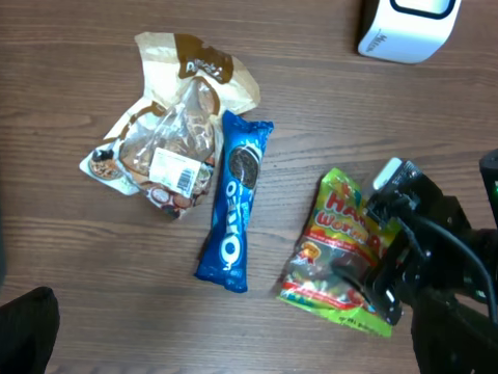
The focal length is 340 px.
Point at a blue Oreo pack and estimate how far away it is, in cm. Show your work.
Location: (234, 203)
Endpoints: (220, 284), (249, 121)
Apparent size = sqrt((249 - 220)^2 + (284 - 121)^2) = 166 px
Real size: about 18.1 cm
Distance = focal length * real size / apparent size = 340 * 18.1 / 166 = 37.1 cm
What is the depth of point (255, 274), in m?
0.399
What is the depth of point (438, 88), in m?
0.430
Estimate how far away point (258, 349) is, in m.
0.393
